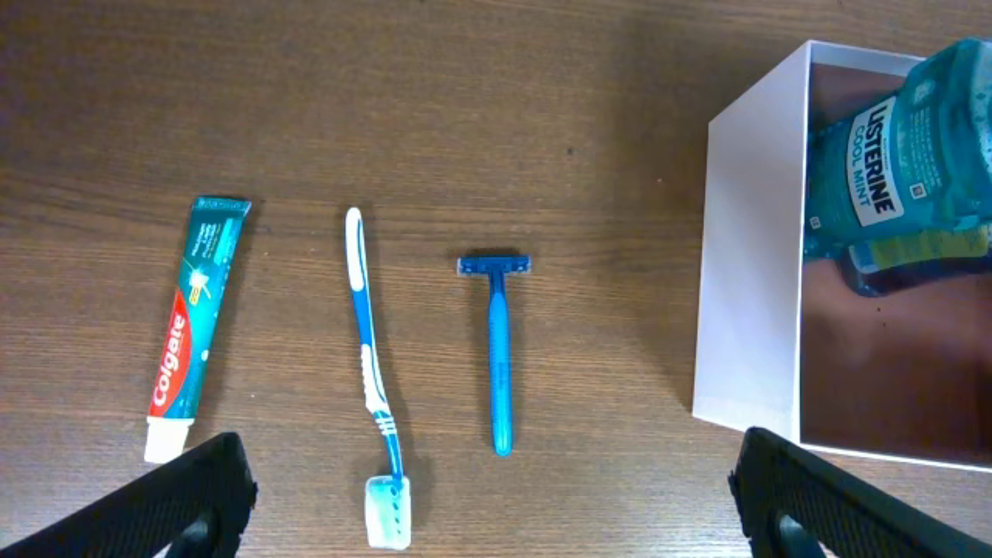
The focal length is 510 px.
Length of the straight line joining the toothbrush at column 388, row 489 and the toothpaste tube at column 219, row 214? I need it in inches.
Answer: 7 in.
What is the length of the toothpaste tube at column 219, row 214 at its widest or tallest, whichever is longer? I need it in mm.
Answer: 145 mm.
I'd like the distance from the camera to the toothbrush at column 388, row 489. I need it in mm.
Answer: 273 mm.
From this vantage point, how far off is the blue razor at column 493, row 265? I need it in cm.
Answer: 29 cm.
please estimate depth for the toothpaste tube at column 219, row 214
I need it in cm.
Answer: 28 cm.
